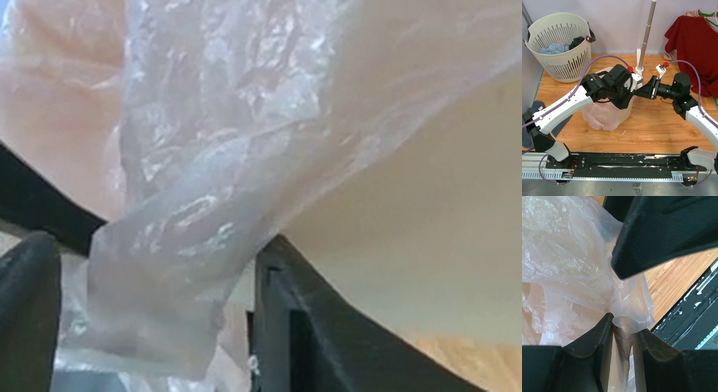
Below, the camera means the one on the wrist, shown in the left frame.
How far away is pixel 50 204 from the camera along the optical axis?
0.606ft

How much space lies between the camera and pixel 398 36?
0.480ft

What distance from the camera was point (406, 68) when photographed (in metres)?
0.15

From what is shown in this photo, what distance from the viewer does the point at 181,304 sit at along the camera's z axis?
0.16m

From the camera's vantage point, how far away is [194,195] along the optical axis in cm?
14.9

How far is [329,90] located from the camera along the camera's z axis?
14.3 cm

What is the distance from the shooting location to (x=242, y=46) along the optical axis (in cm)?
15.2

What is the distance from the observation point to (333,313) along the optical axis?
0.11 m
